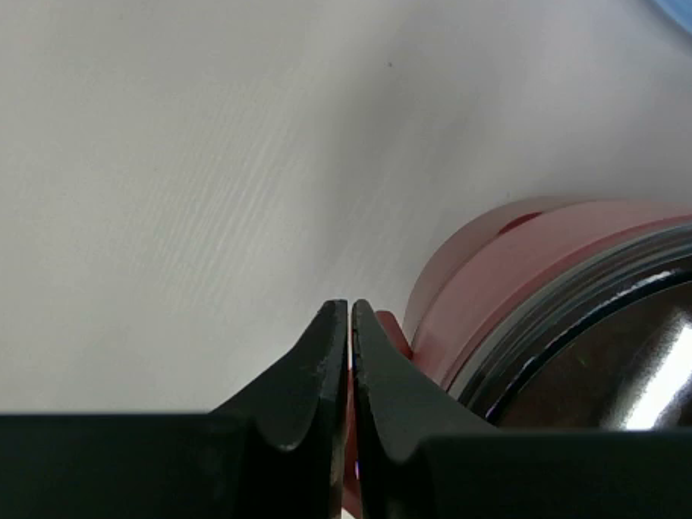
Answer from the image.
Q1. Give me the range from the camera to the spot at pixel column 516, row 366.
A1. ~129 millimeters

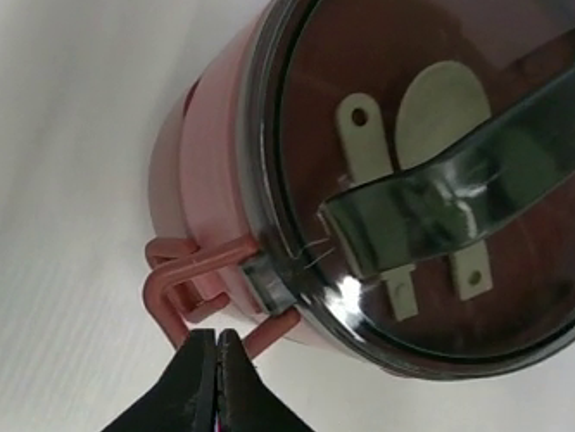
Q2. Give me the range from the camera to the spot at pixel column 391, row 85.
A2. ~202 millimeters

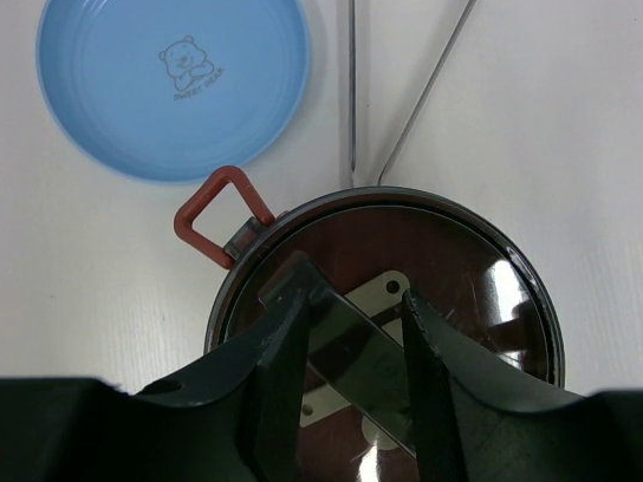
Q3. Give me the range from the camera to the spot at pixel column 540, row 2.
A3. ~362 millimeters

